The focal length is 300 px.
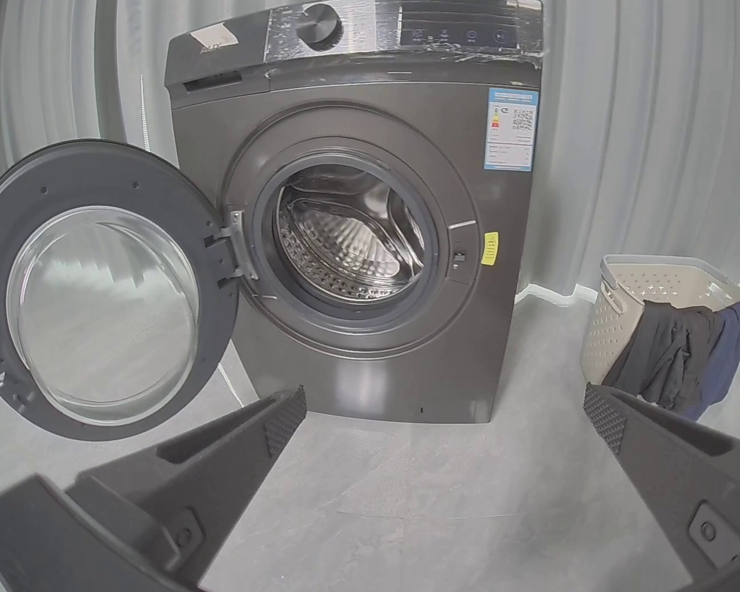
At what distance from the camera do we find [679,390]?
1.384 feet

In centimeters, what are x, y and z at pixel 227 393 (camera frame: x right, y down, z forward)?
(-41.4, 28.6, 84.5)

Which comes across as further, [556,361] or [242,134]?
[556,361]

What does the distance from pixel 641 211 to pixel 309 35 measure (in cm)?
120.0

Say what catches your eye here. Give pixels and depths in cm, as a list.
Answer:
- steel drum (349, 234): 78.1 cm
- grey washing machine (370, 194): 70.5 cm
- cream laundry basket (644, 284): 61.1 cm

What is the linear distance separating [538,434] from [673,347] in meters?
0.366

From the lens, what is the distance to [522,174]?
343 mm

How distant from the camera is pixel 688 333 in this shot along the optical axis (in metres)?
0.394

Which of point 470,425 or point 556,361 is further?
point 556,361

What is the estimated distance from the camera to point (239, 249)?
0.530m

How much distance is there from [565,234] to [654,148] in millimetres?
479

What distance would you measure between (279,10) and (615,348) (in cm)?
89.9

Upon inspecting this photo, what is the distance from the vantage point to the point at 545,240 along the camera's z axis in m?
0.946

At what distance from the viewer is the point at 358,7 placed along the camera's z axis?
0.900 feet

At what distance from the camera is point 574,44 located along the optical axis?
1.834 ft

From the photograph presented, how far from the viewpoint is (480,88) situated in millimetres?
296

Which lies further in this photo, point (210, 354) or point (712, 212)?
point (712, 212)

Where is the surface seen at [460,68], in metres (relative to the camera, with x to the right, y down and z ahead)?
(0.101, -0.279, 0.288)
